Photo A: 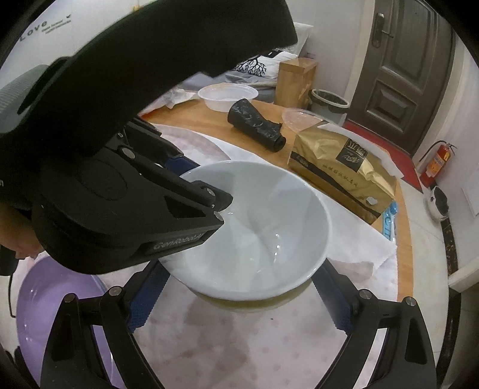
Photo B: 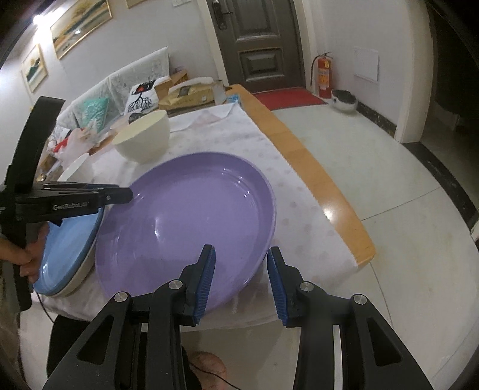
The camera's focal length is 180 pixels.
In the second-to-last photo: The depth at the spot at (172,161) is 13.1 cm.
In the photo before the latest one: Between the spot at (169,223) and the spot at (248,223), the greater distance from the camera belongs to the spot at (248,223).
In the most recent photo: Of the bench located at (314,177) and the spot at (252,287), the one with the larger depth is the bench located at (314,177).
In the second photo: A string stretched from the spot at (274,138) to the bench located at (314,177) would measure 10.3 cm.
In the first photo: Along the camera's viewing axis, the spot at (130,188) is 4.7 cm out.
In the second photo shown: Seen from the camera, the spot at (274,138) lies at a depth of 26.8 cm.
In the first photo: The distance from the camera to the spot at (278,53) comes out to 93.7 cm.
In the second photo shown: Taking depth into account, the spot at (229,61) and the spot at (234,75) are 17.4 cm apart.
